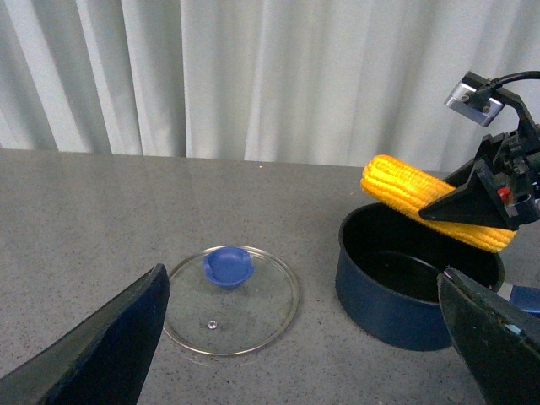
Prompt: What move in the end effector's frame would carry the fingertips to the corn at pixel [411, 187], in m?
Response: 0.127 meters right, 0.074 meters down, 0.210 meters forward

